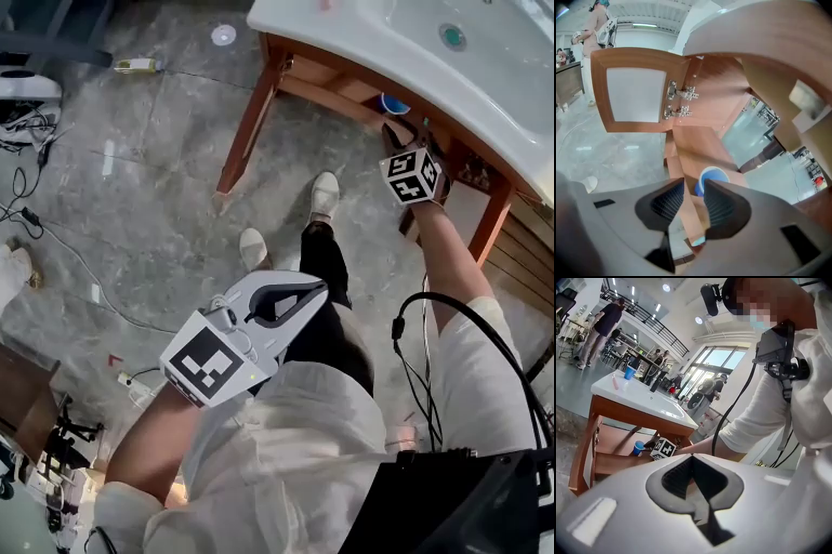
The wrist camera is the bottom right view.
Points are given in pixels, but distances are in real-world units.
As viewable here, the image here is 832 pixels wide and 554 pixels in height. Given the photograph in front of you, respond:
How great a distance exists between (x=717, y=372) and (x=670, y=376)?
130.14 inches

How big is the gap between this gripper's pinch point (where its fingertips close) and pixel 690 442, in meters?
0.449

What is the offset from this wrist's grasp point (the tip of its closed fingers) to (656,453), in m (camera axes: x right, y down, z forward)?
(-0.155, 0.098, 0.176)

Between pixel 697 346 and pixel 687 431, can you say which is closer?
pixel 687 431

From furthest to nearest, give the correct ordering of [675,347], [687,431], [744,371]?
[675,347] > [744,371] > [687,431]

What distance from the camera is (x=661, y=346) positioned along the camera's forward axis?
403.9 centimetres

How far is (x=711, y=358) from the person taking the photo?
13.441ft

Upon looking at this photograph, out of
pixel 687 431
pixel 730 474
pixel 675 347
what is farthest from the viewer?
pixel 675 347

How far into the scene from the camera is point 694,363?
16.023 ft

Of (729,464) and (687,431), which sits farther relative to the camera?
(687,431)

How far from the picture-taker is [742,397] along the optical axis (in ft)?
7.655

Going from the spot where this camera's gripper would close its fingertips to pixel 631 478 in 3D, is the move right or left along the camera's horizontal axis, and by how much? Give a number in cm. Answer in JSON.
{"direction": "left", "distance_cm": 5.5}

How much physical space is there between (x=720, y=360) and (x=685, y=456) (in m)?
4.849

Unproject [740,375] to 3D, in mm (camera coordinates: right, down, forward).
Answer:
(1682, -1453, 2552)

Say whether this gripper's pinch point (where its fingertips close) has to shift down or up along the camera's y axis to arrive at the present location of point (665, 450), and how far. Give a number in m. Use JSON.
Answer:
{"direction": "down", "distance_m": 0.086}

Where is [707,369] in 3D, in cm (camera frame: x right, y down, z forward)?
(74.9, -251.4, 398.9)

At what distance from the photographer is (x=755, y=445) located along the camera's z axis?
179.1cm

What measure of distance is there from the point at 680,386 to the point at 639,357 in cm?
365.4

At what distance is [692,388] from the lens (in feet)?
14.020

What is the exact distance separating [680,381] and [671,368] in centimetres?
188.4

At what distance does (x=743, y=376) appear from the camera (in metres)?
2.461

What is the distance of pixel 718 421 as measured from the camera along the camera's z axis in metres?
2.197

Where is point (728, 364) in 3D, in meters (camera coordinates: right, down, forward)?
(1.652, -2.398, 3.295)

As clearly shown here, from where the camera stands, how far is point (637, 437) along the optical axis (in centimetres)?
55.3

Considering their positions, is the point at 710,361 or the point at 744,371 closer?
the point at 744,371

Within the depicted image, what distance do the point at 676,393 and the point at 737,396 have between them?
3.447m

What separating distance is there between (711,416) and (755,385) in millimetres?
1755
